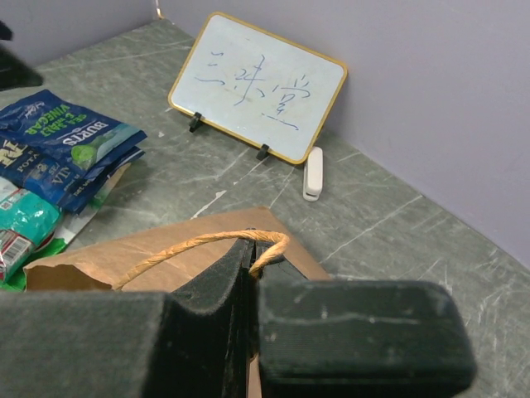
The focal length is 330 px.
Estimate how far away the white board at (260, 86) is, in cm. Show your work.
True size ≈ 29.5 cm
Opposite edges: (190, 53), (325, 117)
Size in the image = √((325 - 190)² + (117 - 53)²) = 149 px
Depth = focal length × true size / size in the image = 330 × 29.5 / 149 = 65.3 cm
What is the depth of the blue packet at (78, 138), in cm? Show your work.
True size ≈ 18.8 cm
Opposite edges: (5, 108), (120, 156)
Size in the image = √((120 - 5)² + (156 - 108)²) = 125 px
Depth = focal length × true size / size in the image = 330 × 18.8 / 125 = 49.6 cm
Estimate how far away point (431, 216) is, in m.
0.617
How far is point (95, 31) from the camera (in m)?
0.769
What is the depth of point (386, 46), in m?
0.536
